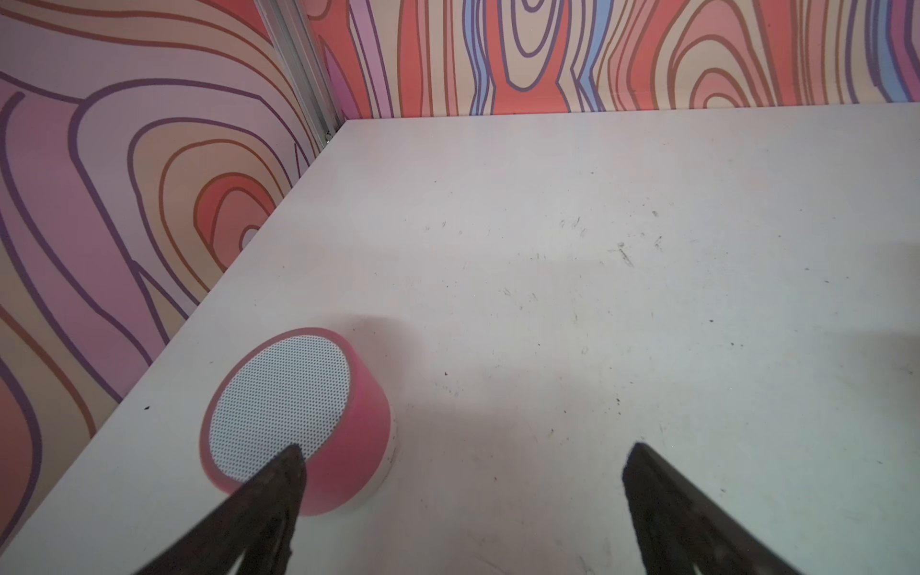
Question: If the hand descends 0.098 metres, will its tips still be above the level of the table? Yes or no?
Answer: No

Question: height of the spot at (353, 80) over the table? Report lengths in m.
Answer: The spot at (353, 80) is 0.030 metres above the table.

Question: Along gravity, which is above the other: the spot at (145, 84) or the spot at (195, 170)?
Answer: Of the spot at (145, 84) and the spot at (195, 170), the spot at (145, 84) is higher.

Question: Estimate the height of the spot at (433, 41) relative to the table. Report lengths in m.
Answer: Measured up from the table, the spot at (433, 41) is at 0.063 metres.

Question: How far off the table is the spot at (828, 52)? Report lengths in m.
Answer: The spot at (828, 52) is 0.031 metres above the table.

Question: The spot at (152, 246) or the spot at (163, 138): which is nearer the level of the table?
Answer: The one that's lower is the spot at (152, 246).

